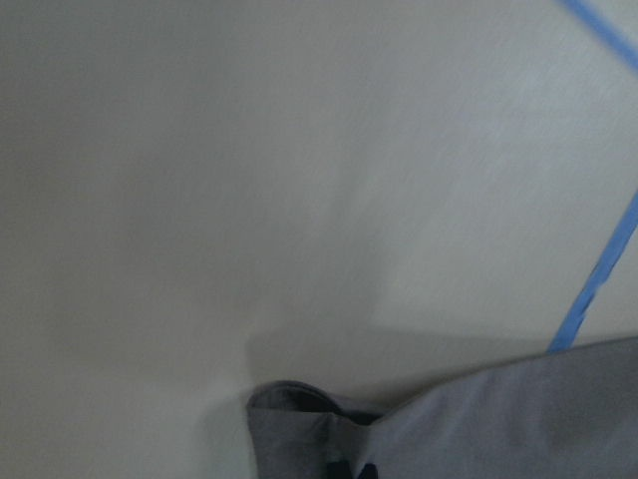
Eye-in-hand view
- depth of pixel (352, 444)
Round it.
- about 17 cm
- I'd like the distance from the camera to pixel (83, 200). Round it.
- about 18 cm
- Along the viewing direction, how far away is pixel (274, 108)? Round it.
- about 20 cm
